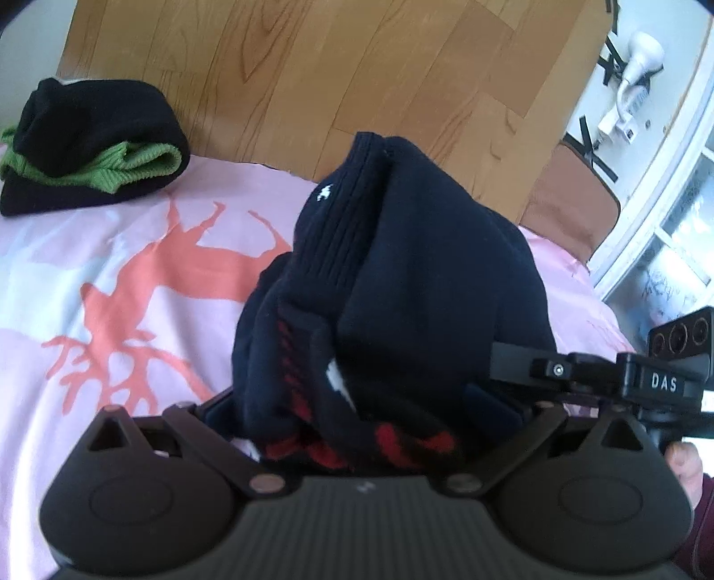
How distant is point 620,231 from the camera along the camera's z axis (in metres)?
0.621

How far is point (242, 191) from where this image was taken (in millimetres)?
304

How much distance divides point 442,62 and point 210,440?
46.6cm

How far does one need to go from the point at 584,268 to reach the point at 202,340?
30.20 inches

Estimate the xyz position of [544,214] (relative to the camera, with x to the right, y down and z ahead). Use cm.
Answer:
(33.7, -16.9, 54.6)

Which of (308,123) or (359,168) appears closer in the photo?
(359,168)

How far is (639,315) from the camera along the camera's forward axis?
23.78 inches

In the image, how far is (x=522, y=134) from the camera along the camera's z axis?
43.2 cm

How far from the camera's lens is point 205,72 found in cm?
29.3

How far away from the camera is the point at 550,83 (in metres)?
0.375

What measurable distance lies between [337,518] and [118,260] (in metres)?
0.199

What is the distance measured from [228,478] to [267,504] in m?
0.014

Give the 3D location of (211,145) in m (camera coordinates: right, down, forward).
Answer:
(-0.192, -0.201, 0.355)

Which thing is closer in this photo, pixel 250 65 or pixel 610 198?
pixel 250 65

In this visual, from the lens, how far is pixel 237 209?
0.270 metres

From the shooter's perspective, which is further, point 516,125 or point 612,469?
point 516,125

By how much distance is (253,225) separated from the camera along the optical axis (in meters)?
0.261

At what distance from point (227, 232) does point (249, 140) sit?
0.204 m

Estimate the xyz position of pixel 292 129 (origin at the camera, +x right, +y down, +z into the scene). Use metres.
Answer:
(-0.090, -0.221, 0.374)

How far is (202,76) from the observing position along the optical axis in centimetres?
29.5

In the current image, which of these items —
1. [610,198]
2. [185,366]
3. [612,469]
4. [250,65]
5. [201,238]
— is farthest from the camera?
[610,198]

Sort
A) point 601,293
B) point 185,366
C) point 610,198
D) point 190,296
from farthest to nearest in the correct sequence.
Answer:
1. point 601,293
2. point 610,198
3. point 190,296
4. point 185,366

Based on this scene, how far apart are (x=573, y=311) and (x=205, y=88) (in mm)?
609
